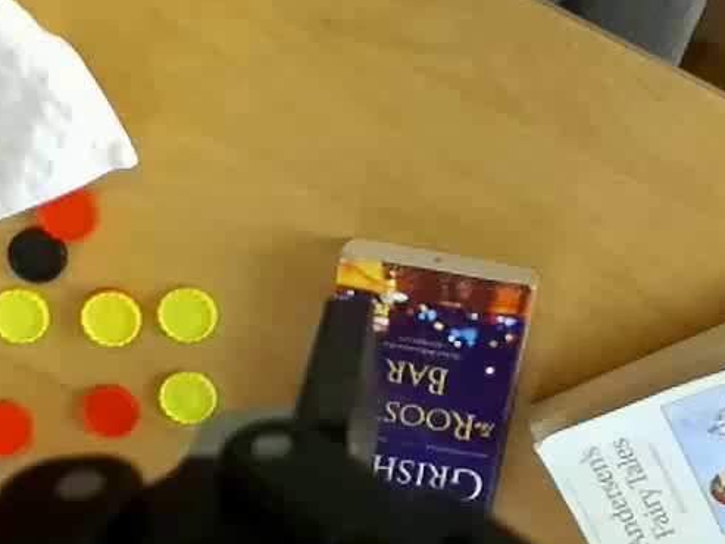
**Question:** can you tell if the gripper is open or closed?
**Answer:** it's hard to tell, since the dark gripper is blurry and only partly in view.

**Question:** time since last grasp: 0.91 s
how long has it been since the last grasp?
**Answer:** 0.91 s

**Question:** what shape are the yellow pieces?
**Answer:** round, flat discs

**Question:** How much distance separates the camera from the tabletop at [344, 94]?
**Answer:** 0.570 meters

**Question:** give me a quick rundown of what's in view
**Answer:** a wooden table has some round yellow, red and black discs on the left, with something white and crumpled-looking above them. there's a purple book near the middle and a pale book of fairy tales at the right edge. part of a blurry dark gripper covers the bottom.

